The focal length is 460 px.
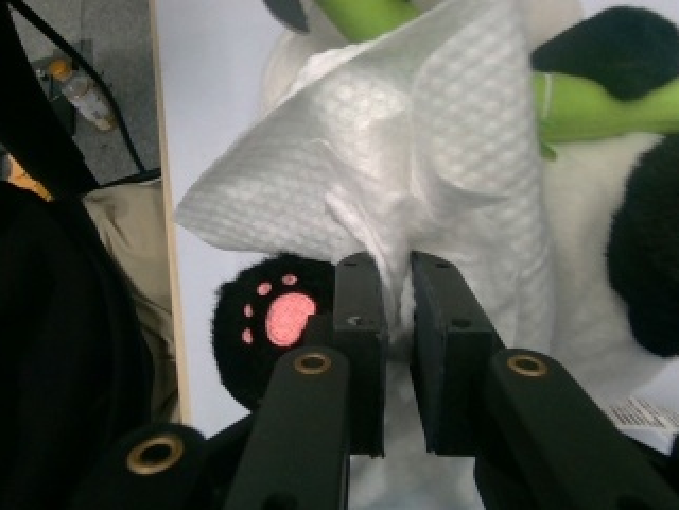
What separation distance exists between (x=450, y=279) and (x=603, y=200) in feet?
0.189

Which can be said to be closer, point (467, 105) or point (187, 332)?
point (467, 105)

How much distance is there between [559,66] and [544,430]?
114 millimetres

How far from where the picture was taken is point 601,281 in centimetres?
11.9

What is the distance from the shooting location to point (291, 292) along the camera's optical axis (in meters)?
0.095

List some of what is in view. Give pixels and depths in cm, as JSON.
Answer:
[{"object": "white wipe", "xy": [427, 149], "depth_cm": 9.5}]

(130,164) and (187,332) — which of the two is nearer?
(187,332)

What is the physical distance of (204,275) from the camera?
0.248 m

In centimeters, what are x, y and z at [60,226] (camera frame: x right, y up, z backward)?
(-21.7, 2.2, -36.0)

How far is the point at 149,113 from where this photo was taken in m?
1.202

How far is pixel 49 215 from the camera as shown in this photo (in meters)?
0.366

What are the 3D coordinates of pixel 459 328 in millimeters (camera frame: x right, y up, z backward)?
(19, -12, -73)

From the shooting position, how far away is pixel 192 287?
0.809ft

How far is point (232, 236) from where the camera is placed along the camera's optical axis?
125 millimetres

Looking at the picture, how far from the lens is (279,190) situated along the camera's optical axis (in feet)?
0.380

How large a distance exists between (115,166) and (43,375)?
38.43 inches

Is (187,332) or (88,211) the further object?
(88,211)

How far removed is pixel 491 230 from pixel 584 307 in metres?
0.040
